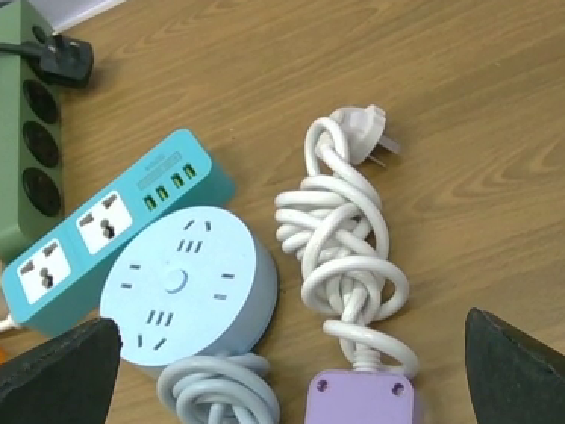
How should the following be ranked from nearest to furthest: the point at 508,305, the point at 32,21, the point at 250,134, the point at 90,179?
the point at 508,305 → the point at 250,134 → the point at 90,179 → the point at 32,21

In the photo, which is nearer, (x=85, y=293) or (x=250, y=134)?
(x=85, y=293)

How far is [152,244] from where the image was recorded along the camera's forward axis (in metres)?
0.353

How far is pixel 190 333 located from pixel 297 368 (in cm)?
5.9

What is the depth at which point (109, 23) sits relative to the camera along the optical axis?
538mm

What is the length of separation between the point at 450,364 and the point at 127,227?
0.674 ft

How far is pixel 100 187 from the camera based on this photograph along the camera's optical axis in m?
0.441

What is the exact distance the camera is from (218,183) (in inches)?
14.96

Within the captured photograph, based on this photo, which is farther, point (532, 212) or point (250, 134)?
point (250, 134)

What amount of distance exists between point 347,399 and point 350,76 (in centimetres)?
22.1

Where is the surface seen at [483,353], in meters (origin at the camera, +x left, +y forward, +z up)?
(-0.045, 0.129, -0.031)

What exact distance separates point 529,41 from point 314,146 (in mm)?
149

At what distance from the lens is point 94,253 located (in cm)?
36.9

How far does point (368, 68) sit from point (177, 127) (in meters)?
0.143

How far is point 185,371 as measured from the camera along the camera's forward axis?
28.2cm

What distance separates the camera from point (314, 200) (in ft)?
0.994

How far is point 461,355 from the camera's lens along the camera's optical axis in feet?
0.939

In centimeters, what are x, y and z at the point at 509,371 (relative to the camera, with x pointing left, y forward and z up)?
(-4.4, 11.1, -3.1)

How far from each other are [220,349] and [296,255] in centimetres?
6.2

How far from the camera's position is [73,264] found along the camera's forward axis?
0.371m

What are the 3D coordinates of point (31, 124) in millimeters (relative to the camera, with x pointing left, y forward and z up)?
(186, 455, 64)

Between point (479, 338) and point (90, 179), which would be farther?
point (90, 179)

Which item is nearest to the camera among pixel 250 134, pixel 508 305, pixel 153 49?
pixel 508 305
